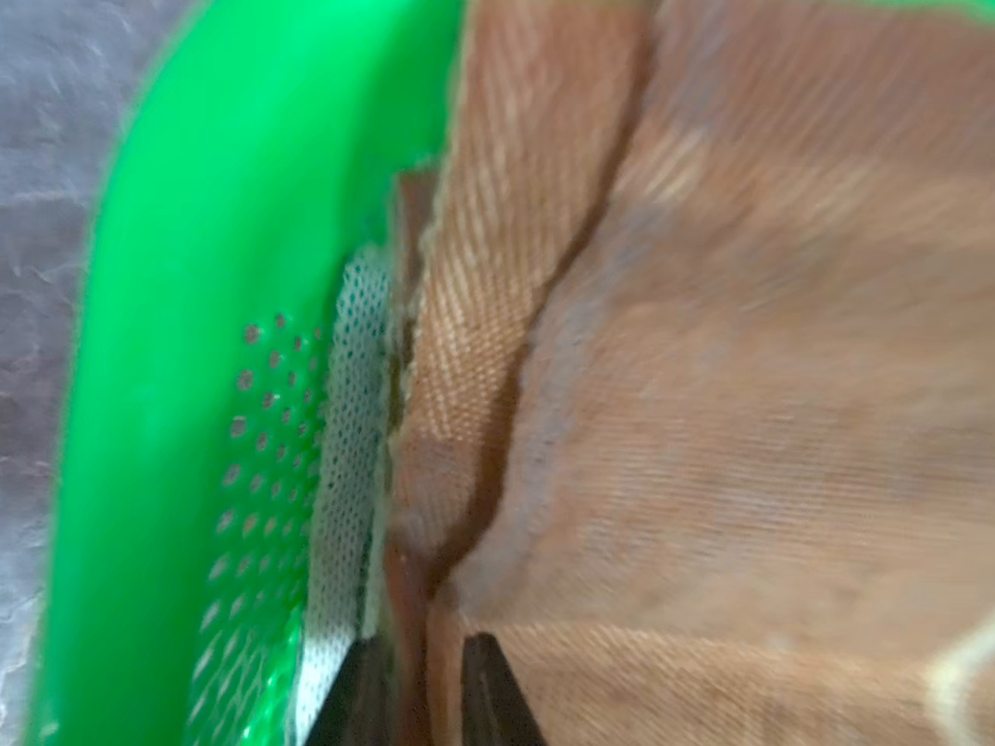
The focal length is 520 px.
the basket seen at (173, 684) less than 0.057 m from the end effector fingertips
Yes
